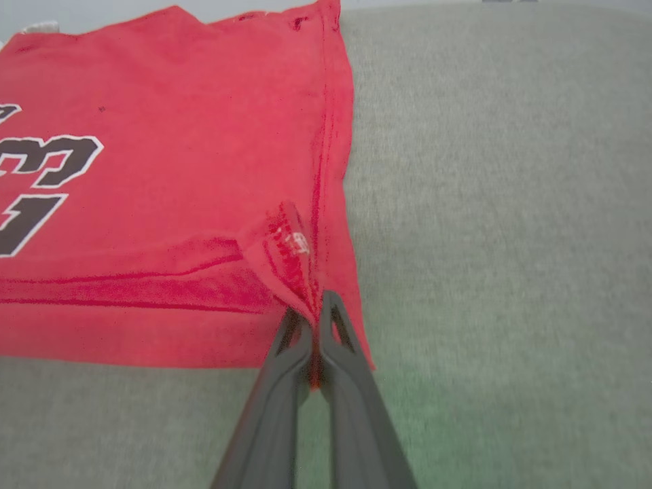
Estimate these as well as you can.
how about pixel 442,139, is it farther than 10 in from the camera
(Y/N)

N

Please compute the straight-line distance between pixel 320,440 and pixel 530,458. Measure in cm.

8.0 cm

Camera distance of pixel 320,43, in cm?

22.6 cm

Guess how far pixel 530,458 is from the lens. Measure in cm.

12.8 cm

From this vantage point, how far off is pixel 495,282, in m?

0.157 m

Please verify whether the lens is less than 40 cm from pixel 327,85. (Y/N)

Y

